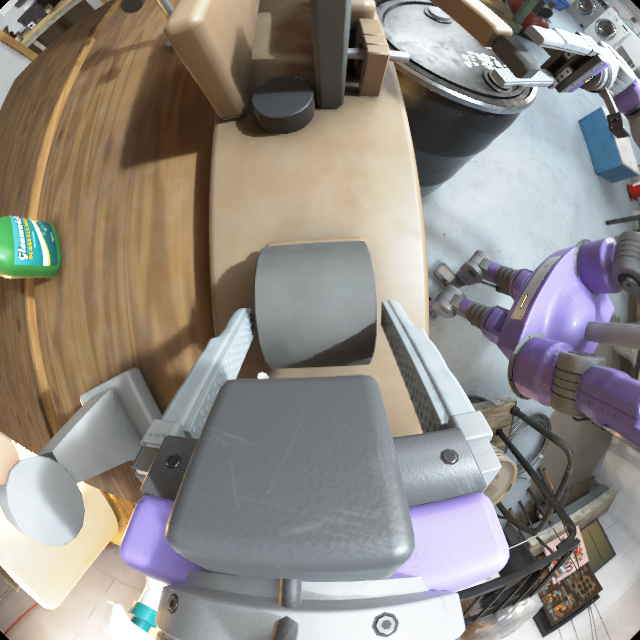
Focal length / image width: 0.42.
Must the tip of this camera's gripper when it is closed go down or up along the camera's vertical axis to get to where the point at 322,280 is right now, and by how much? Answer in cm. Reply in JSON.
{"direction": "up", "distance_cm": 2.0}

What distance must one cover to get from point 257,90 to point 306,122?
0.187 ft

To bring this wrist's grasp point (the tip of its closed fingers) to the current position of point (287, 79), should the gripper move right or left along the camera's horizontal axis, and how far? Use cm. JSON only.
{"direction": "left", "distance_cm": 2.8}

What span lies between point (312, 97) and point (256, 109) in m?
0.05

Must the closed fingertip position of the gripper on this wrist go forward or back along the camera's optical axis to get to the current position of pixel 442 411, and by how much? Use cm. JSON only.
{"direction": "back", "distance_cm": 9.0}

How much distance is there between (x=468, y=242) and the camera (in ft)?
4.30

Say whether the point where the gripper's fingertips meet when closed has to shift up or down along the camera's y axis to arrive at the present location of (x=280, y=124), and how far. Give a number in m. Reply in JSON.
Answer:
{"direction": "up", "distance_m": 0.170}

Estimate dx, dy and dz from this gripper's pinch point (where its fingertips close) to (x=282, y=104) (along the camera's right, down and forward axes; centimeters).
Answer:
(-3.0, -18.4, 1.0)

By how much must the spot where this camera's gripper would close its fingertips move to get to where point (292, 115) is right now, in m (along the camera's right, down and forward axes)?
(-0.021, -0.171, 0.013)

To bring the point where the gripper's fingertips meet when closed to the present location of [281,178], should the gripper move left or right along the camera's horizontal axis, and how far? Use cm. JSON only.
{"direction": "left", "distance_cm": 3.2}

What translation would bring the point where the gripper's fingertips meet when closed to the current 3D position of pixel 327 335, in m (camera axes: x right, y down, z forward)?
(0.006, 0.011, -0.015)

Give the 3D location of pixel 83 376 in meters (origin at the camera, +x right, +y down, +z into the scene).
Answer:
(-0.379, 0.091, 0.306)

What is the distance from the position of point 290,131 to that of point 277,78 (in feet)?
0.19

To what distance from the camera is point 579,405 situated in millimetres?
297

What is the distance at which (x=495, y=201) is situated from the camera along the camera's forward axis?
50.05 inches

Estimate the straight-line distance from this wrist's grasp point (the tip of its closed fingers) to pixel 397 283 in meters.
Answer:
0.09

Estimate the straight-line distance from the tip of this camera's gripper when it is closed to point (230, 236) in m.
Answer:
0.12

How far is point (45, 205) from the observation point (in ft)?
0.90

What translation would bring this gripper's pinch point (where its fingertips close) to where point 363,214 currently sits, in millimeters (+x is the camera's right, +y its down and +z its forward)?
(40, -89, 50)

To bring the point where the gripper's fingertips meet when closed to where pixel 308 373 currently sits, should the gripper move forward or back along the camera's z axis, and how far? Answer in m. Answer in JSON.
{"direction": "forward", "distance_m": 0.067}
